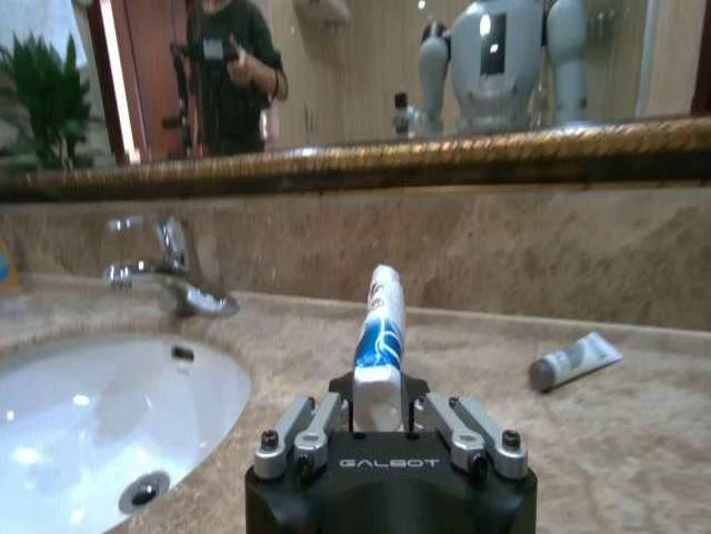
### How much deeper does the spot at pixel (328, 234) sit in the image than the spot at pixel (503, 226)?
0.089 metres

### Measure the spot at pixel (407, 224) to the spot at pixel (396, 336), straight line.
0.284 metres

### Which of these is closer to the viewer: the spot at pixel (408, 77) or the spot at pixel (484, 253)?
The spot at pixel (484, 253)

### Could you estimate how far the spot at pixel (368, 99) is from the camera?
2.670 metres

